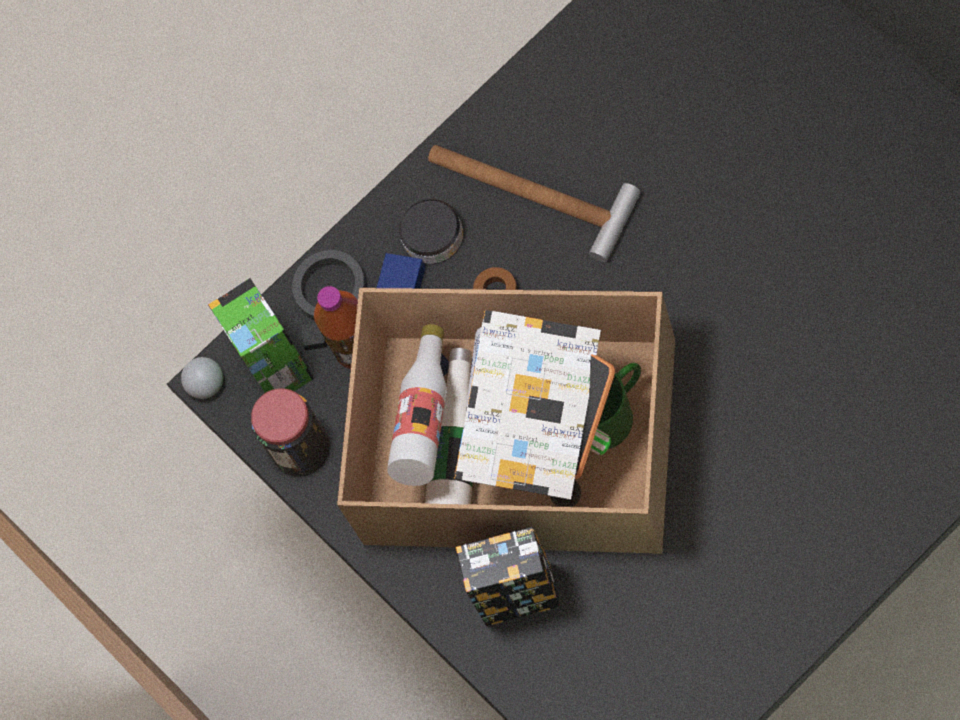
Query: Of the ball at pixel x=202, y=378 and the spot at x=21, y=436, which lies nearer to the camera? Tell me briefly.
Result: Closer: the ball at pixel x=202, y=378
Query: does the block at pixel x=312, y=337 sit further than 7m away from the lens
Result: No.
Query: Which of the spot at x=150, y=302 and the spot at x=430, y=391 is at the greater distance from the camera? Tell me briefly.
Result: Looks like the spot at x=150, y=302.
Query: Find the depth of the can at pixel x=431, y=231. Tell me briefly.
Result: Depth: 4.06m.
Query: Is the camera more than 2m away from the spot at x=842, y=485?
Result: Yes.
